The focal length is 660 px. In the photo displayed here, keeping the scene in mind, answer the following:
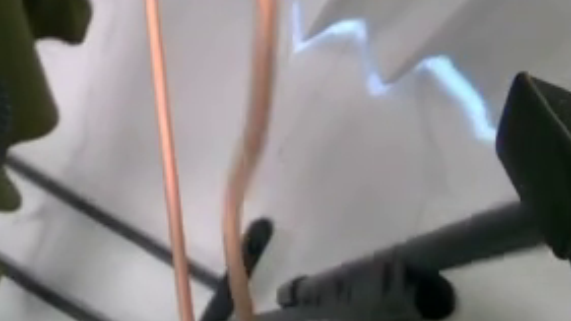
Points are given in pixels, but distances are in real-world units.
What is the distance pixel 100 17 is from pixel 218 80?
9.45 inches

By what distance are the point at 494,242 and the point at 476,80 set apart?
3.178 feet

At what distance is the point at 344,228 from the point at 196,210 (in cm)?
25.5

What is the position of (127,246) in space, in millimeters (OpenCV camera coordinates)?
(-254, 137, 1037)

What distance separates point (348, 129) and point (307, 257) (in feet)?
0.805

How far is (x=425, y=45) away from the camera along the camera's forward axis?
1.104 metres

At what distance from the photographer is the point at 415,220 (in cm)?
118.9

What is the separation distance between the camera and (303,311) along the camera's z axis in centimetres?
52.8

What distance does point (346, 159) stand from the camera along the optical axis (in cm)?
118.5

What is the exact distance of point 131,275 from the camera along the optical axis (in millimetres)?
1027

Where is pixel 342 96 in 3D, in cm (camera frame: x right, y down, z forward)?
(10.0, -11.9, 121.9)

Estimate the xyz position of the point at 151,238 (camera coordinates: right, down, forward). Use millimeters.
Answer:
(-217, 124, 1048)

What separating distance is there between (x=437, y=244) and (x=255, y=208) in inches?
31.07

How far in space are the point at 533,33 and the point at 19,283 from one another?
87.0cm

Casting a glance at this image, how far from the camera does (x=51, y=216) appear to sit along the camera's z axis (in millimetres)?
1020

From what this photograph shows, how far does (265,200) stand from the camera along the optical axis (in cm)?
112.3

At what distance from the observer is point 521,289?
120.9cm

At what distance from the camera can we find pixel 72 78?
3.581 feet
